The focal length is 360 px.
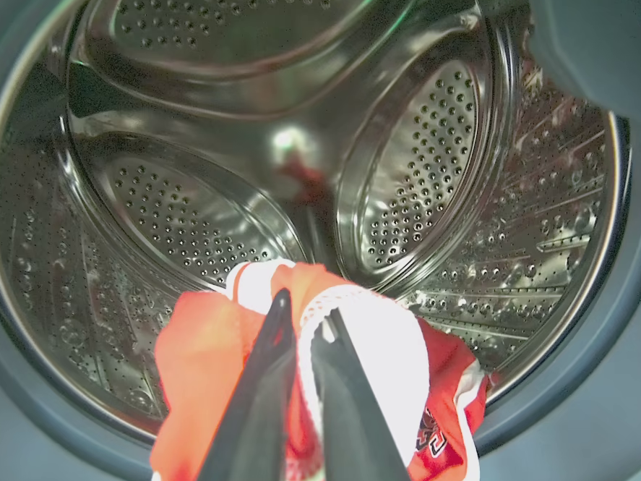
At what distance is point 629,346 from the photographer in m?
0.181

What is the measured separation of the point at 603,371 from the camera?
7.48 inches

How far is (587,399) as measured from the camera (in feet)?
0.628

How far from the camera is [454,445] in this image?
201 millimetres

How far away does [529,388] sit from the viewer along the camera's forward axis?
224 mm

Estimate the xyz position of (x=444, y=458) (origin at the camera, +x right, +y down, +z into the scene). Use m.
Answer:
(0.069, 0.123, 0.201)

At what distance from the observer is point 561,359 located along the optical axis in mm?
215

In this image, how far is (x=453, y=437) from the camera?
0.663ft

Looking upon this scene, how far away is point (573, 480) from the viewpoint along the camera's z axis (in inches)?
7.01

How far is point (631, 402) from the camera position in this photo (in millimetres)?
168
